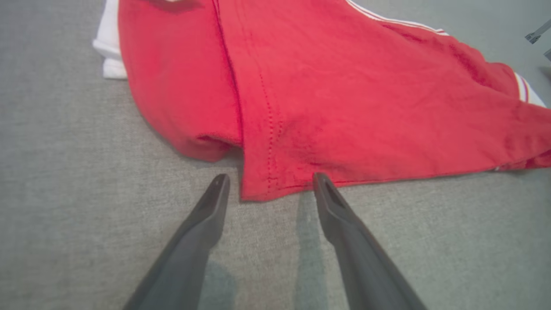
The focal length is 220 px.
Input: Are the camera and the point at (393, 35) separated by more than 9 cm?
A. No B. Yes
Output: B
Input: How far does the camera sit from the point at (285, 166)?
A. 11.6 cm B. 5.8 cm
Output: A
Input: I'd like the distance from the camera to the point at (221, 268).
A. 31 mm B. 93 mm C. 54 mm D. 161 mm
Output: B
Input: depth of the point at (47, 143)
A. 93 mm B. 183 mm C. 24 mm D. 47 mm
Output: A
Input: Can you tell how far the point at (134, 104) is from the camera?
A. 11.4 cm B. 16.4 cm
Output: A
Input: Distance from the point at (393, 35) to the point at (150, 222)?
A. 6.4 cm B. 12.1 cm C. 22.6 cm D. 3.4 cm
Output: C
